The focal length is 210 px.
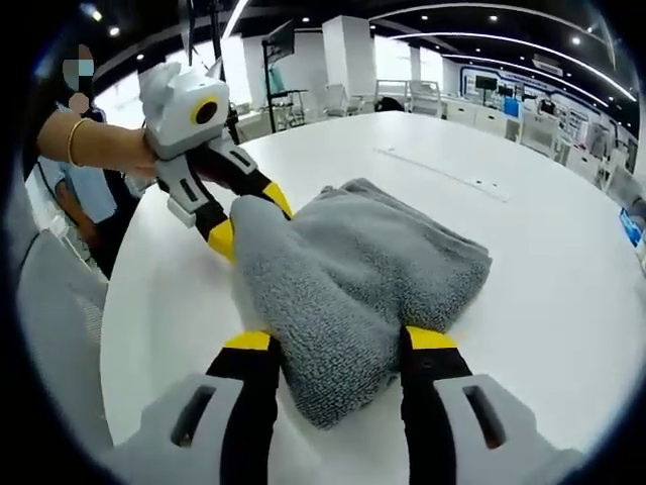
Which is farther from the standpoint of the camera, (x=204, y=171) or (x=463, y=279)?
(x=204, y=171)

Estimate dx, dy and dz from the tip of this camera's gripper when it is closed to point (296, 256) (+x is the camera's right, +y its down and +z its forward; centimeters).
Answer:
(-3.4, -4.3, 0.3)

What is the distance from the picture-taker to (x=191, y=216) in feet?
0.474

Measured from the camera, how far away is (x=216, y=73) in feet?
1.728

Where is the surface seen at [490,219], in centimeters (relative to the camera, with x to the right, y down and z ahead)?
(19.5, -2.1, 21.6)

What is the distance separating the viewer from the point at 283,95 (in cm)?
156.0

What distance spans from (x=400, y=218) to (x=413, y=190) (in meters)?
0.138

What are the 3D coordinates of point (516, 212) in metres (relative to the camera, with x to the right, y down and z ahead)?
(0.259, -0.034, 0.221)

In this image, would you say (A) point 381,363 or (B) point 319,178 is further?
(B) point 319,178

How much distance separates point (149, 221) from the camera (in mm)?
314

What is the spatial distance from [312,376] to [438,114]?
2900mm

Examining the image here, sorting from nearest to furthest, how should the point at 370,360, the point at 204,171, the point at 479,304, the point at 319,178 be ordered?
the point at 370,360 → the point at 479,304 → the point at 204,171 → the point at 319,178

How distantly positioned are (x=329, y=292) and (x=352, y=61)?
15.620ft

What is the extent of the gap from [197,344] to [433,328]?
176mm

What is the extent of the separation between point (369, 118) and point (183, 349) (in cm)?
89.7

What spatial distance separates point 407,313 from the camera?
0.362 feet

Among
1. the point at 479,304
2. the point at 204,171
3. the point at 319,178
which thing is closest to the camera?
the point at 479,304

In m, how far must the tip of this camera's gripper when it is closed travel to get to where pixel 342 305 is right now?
0.029

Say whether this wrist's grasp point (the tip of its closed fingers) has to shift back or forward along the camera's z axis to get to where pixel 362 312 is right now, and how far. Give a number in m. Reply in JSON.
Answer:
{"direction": "back", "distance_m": 0.020}

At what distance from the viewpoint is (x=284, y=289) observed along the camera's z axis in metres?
0.113

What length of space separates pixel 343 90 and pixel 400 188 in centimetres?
340.8

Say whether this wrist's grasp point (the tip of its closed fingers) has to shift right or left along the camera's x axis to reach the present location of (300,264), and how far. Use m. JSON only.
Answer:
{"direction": "left", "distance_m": 0.031}

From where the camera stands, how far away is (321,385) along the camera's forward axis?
7.9cm

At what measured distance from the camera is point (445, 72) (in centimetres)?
431.7

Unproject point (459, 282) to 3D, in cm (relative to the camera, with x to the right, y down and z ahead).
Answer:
(7.9, 2.9, 11.6)

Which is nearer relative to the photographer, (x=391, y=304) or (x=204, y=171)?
(x=391, y=304)

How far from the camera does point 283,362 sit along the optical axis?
91 millimetres
